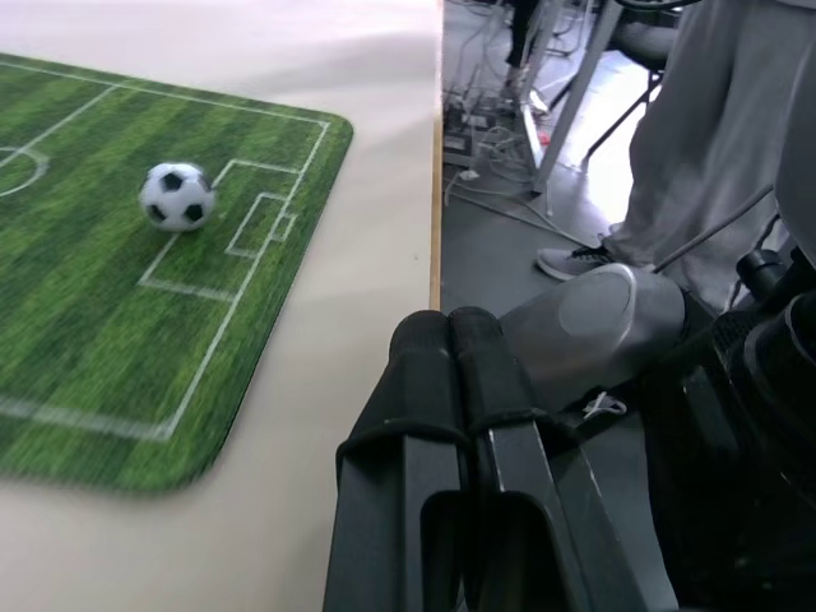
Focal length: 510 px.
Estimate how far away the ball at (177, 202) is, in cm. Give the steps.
True size: about 2.3 cm
Edge pixels: (177, 163), (177, 231)
Size in pixels = 231 - 163 = 68 px
Distance = focal length * true size / size in pixels = 510 * 2.3 / 68 = 17.2 cm
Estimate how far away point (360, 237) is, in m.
0.19
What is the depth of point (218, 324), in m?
0.15
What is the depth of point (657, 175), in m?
1.02
